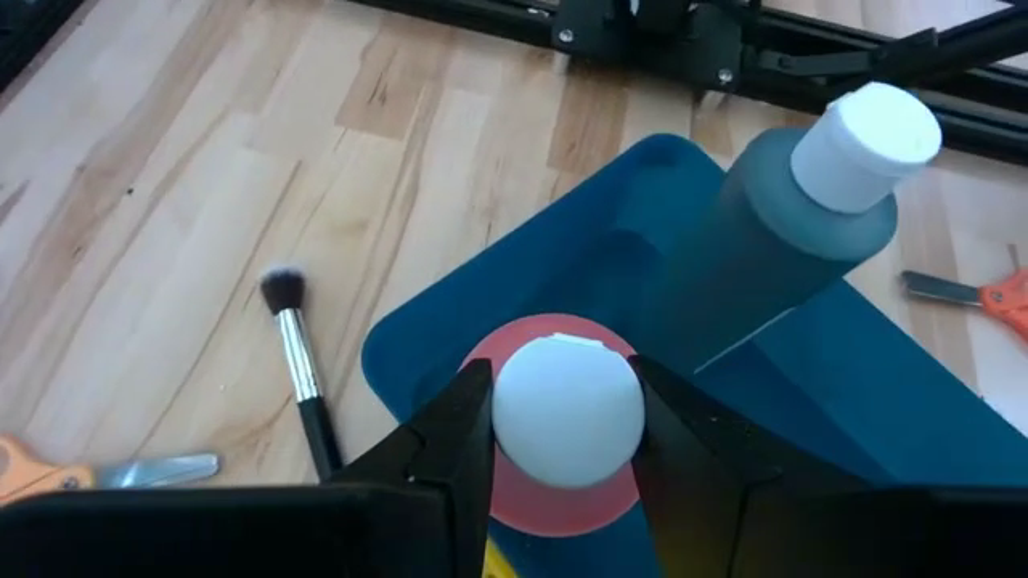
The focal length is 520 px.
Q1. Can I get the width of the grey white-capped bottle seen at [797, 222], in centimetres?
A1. 4.7 cm

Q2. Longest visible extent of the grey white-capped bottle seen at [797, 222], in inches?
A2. 4.7 in

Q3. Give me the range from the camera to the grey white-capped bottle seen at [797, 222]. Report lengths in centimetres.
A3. 14.6 cm

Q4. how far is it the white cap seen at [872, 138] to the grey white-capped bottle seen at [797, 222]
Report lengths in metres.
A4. 0.027 m

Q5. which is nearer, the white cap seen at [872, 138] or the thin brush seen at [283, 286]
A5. the white cap

